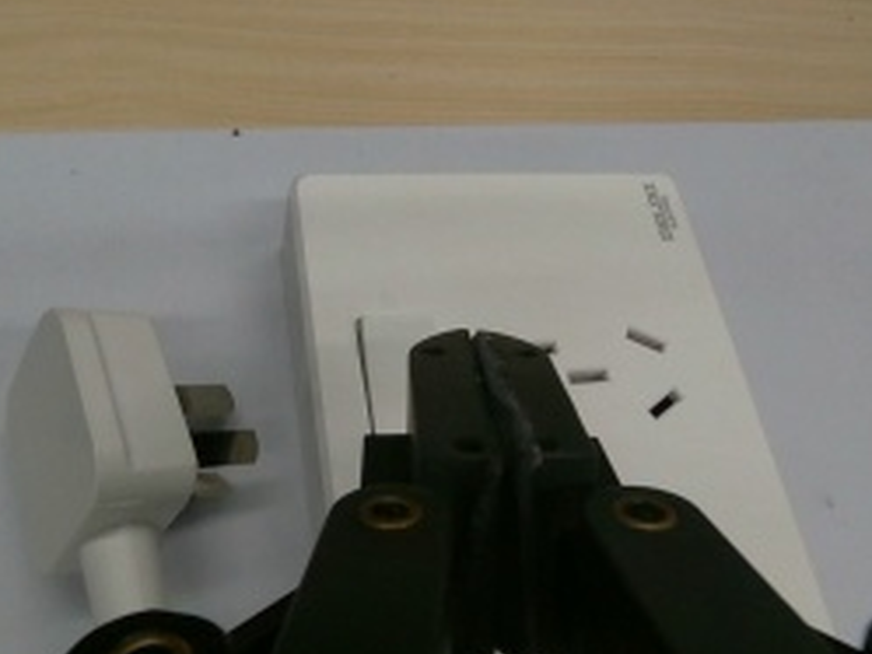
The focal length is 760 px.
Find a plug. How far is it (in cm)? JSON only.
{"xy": [106, 452], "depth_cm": 10.8}
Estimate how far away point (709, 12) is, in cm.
27.1
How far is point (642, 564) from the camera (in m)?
0.067
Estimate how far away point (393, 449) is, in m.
0.089
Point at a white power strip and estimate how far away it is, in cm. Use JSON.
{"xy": [548, 260], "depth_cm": 15.3}
